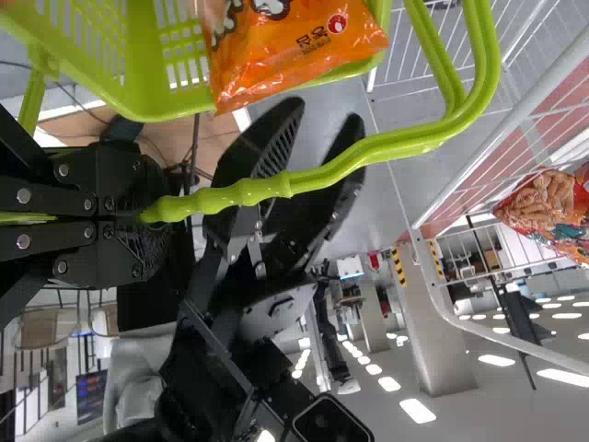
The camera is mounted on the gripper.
Q1. is there a green plastic basket here
(Y/N)
A1. Y

Q2. depth of the spot at x=255, y=191
Give it in m.
A2. 0.160 metres

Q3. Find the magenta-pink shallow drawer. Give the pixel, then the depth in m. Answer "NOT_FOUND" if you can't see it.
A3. NOT_FOUND

Q4. What's the distance from my viewpoint to the spot at x=219, y=197? Give it in m.
A4. 0.162 metres

